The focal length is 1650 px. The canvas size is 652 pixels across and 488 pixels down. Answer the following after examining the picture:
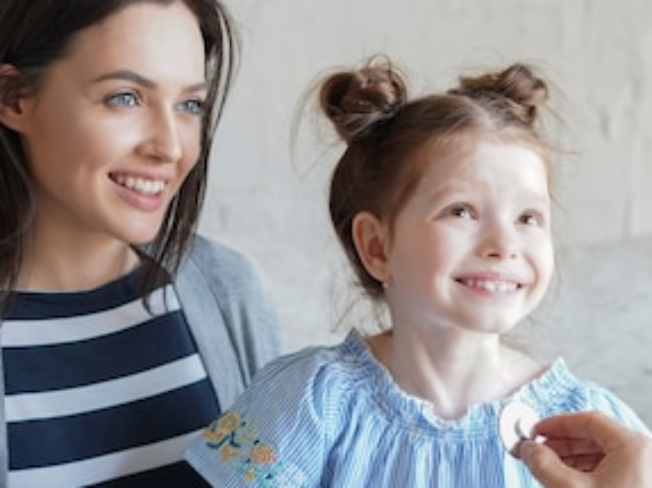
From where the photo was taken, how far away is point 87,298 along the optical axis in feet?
5.26

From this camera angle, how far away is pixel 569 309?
7.24ft

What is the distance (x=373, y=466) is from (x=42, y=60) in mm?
481

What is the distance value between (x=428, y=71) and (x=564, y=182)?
0.27m

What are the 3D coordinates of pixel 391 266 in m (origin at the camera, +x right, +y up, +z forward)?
(0.06, -0.02, 1.45)

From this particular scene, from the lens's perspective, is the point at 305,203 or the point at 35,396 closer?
the point at 35,396

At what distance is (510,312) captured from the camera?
1400mm

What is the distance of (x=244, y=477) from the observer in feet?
4.57

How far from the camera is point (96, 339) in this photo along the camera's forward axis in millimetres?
1596

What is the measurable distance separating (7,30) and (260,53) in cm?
88

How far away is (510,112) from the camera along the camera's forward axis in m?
1.47

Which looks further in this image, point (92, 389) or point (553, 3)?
point (553, 3)

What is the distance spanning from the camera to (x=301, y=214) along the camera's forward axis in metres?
2.46

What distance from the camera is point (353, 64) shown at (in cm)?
243

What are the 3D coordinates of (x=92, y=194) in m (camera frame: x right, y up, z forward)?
(-0.21, 0.04, 1.53)

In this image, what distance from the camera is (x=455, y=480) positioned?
140 centimetres

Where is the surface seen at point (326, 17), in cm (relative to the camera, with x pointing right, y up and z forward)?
(0, 33, 242)

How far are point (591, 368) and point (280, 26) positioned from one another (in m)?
0.67

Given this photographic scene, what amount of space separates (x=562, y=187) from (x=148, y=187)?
3.52ft

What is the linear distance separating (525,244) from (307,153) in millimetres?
1063

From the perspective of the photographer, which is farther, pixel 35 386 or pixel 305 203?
pixel 305 203
